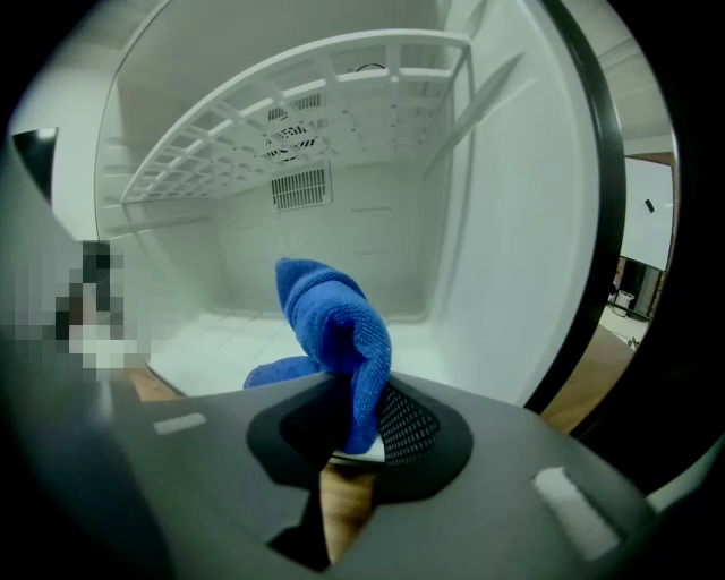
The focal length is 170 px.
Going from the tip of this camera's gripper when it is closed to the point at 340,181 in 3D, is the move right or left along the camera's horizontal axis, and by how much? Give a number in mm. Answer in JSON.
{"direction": "left", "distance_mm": 28}

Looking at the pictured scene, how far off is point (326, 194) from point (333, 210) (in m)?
0.025

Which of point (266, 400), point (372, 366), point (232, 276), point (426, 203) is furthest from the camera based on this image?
point (232, 276)

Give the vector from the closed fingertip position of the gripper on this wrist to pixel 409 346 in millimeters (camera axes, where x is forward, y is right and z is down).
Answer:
(54, 50, 5)

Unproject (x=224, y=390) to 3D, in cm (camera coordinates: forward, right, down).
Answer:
(11.8, -13.0, 9.6)

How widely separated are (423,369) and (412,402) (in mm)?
69

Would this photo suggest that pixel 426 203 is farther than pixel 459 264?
Yes

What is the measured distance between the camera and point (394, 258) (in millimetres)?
242

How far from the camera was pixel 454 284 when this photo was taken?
11.5 cm

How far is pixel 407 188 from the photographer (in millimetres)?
206

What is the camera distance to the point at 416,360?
142mm

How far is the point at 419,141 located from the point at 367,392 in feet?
0.765

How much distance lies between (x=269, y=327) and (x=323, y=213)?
0.582 feet

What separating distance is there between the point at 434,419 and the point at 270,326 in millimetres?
217

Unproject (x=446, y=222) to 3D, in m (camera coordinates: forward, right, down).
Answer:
(0.120, 0.062, -0.049)

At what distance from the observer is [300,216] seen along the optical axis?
0.795ft

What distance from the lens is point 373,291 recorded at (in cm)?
26.3

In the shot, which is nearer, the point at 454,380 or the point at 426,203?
the point at 454,380

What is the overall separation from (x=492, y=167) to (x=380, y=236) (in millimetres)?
185

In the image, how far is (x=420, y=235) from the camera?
216mm

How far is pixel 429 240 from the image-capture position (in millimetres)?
179

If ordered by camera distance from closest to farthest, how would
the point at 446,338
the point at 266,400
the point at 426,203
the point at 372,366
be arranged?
the point at 266,400 → the point at 372,366 → the point at 446,338 → the point at 426,203

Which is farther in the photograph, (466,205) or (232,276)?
(232,276)

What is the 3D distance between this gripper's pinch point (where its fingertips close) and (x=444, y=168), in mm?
157

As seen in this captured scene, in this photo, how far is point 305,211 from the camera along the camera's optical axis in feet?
0.784

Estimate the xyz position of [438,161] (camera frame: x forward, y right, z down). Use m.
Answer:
(0.118, 0.061, -0.104)

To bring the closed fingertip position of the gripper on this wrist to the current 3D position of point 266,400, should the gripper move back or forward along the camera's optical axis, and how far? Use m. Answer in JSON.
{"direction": "back", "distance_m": 0.047}
